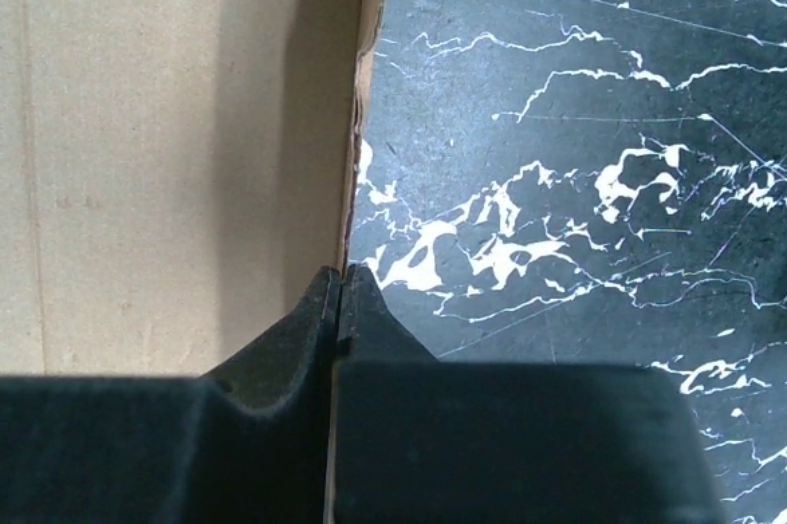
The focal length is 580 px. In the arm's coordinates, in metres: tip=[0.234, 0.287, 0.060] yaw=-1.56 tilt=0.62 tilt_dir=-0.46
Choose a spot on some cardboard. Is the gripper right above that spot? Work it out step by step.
Cardboard: pixel (85, 91)
Going straight down, the gripper lands at: (304, 220)
Offset right in the image ≈ -0.059 m
Offset up in the image ≈ 0.045 m
Image right, in the arm's axes = (cos(yaw), sin(yaw)) = (cos(-1.56), sin(-1.56)) = (0.011, -1.000)
Image up, in the arm's axes = (-sin(yaw), cos(yaw)) = (1.000, 0.011)
Move = offset right × image right + offset up × image up = -0.059 × (0.011, -1.000) + 0.045 × (1.000, 0.011) = (0.044, 0.059) m
New position = tip + move = (0.234, 0.287) + (0.044, 0.059) = (0.278, 0.346) m
Length of the move = √(0.044² + 0.059²) = 0.074 m
Lined up (within 0.02 m)? 0.074 ≥ 0.02, so no
